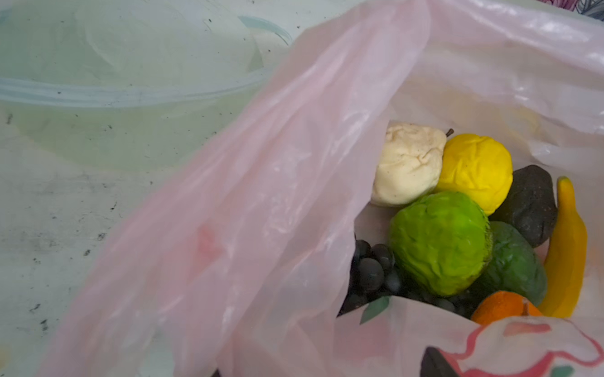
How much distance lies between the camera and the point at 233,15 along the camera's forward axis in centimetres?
31.9

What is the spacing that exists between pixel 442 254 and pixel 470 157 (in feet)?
0.190

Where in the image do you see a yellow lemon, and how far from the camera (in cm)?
[473, 173], 16.5 cm

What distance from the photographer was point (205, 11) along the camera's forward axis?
0.313m

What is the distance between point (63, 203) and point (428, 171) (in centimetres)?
23.5

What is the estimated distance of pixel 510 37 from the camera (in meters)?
0.110

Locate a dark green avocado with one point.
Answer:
[514,264]

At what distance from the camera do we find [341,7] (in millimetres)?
362

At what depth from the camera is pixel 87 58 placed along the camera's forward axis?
26.6 cm

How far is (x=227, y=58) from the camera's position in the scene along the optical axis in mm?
296

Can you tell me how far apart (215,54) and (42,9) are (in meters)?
0.134

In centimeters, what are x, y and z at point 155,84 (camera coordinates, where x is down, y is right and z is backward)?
(-8.0, -11.9, -27.0)

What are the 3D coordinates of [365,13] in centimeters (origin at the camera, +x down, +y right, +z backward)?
(-5.4, 2.1, -9.9)

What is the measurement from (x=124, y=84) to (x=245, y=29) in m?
0.123

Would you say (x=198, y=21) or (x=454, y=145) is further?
(x=198, y=21)

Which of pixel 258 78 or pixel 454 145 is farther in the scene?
pixel 258 78

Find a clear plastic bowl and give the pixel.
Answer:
(51, 88)

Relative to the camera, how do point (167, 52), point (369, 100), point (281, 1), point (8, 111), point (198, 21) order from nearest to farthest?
point (369, 100) → point (8, 111) → point (167, 52) → point (198, 21) → point (281, 1)

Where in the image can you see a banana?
[567, 247]

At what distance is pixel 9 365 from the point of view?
0.600 ft

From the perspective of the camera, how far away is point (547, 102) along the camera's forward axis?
149 mm
